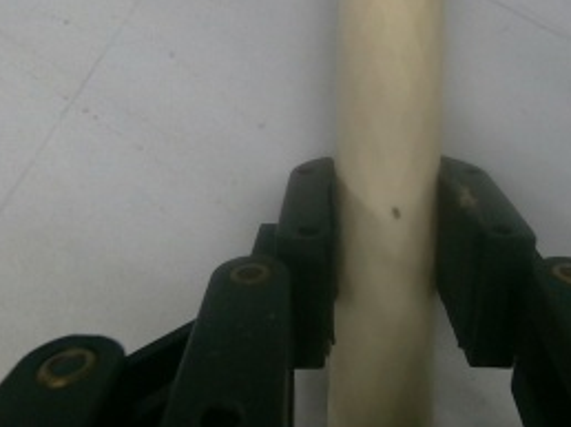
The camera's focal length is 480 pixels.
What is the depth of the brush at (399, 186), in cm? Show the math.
Actual size ≈ 1.8 cm
Opposite edges: (338, 185), (435, 187)
Apparent size = √((435 - 338)² + (187 - 185)²) = 97 px
Depth = focal length × actual size / apparent size = 480 × 1.8 / 97 = 8.9 cm
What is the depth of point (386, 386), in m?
0.08
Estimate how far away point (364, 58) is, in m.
0.09
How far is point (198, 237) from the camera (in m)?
0.11
